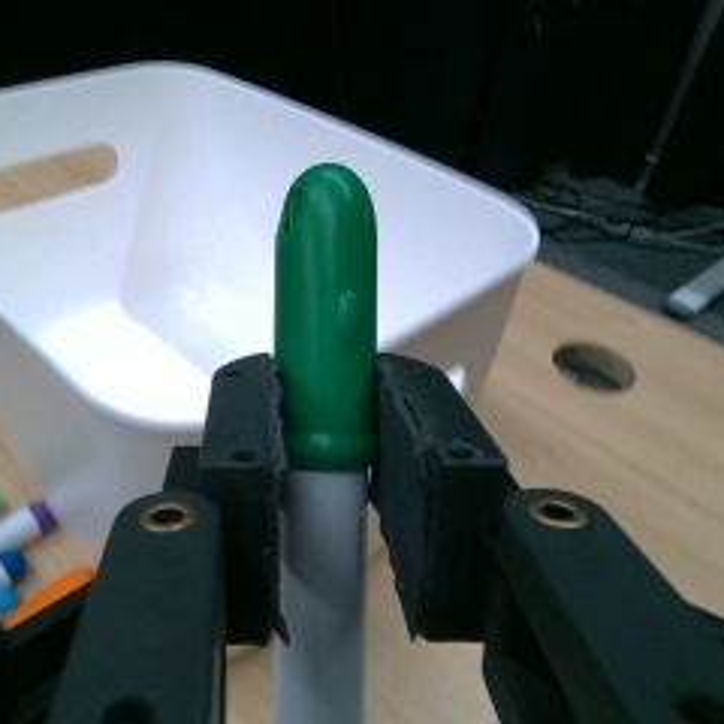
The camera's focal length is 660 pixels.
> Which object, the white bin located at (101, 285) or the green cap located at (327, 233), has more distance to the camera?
Probably the white bin.
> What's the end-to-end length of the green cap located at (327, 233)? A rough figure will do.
Best guess, 5 cm.
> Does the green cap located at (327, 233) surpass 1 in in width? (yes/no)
no
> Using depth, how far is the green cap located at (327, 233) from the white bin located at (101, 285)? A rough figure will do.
My estimate is 34 cm.
